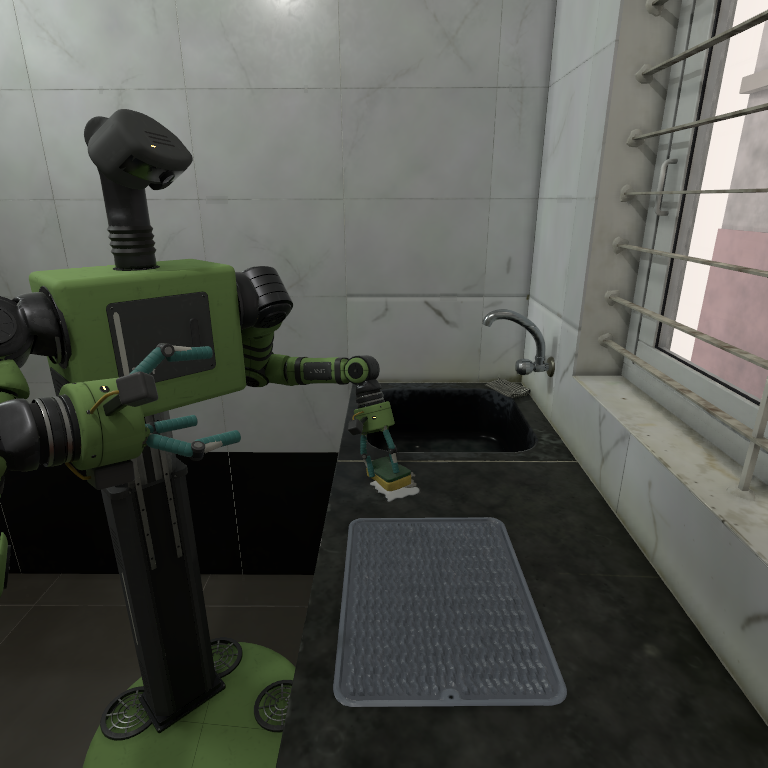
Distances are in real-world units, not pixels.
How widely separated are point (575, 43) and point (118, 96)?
1261mm

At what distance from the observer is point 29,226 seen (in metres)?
1.615

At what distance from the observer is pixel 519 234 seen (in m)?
1.609

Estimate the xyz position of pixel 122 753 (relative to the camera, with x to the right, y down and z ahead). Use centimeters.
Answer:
(-59.2, 83.6, 116.2)

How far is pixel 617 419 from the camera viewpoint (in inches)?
40.43

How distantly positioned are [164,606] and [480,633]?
29.73 inches

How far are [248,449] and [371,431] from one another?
881 millimetres

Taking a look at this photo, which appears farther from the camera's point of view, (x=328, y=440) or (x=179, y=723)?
(x=328, y=440)

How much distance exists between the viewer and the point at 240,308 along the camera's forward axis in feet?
2.942

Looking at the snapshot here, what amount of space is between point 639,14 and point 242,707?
5.817 feet

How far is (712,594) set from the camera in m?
0.725

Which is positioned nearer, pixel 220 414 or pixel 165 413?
pixel 165 413

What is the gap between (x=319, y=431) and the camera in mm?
1845

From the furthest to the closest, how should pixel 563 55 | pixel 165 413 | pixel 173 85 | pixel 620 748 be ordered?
pixel 173 85 → pixel 563 55 → pixel 165 413 → pixel 620 748

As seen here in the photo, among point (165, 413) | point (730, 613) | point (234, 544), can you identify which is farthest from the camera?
point (234, 544)

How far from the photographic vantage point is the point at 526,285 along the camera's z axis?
166.2cm

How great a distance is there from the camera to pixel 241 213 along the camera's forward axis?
159.5cm

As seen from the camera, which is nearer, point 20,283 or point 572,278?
point 572,278

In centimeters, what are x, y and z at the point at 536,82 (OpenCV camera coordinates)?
(43.6, -86.1, 146.7)

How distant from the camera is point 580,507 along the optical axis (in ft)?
3.464

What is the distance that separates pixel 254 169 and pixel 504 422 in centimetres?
111.3

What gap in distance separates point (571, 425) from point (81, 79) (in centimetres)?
166.9

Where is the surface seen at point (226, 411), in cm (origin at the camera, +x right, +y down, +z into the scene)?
(-55.9, 9.8, 182.2)
